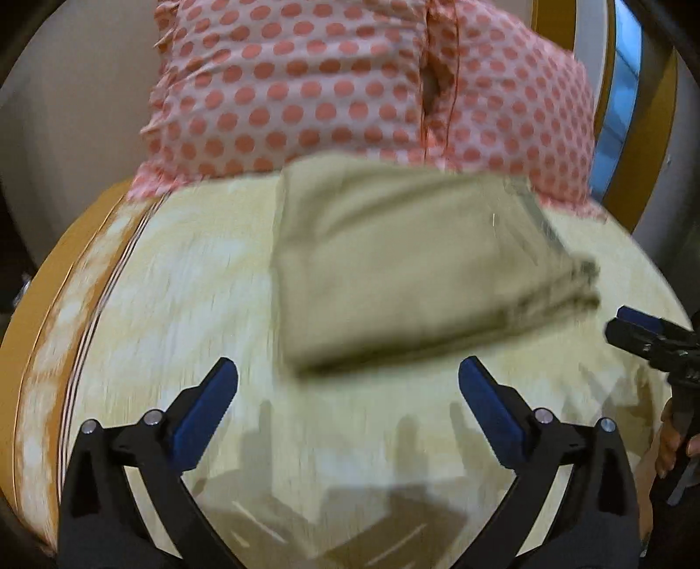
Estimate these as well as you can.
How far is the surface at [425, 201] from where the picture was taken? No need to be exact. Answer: about 0.26m
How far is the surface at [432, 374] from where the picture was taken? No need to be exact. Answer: about 0.16m
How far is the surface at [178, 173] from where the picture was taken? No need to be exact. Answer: about 0.32m
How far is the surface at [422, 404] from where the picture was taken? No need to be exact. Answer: about 0.14m
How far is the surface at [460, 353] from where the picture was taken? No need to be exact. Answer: about 0.17m
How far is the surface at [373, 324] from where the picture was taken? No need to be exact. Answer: about 0.14m
